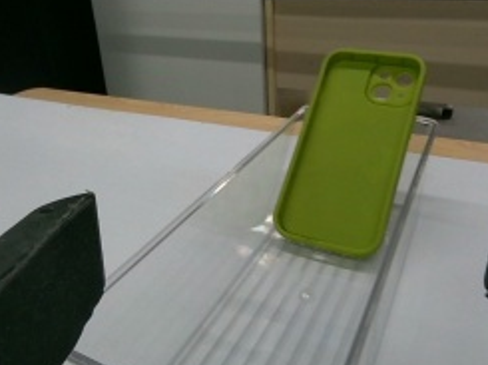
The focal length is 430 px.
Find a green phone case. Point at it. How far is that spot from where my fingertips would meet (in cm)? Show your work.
Where the fingertips would meet: at (289, 208), depth ≈ 11.2 cm
Green phone case: at (349, 152), depth ≈ 31.1 cm
Forward = object depth − fingertip depth = 31.1 − 11.2 = 19.9 cm
Right of the fingertips ≈ 5.9 cm
Down from the fingertips ≈ -2.8 cm
Total distance = √(forward² + right² + down²) = √(19.9² + 5.9² + (-2.8)²) = 20.9 cm
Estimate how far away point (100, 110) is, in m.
0.567
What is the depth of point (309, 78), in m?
1.557
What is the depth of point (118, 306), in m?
0.177
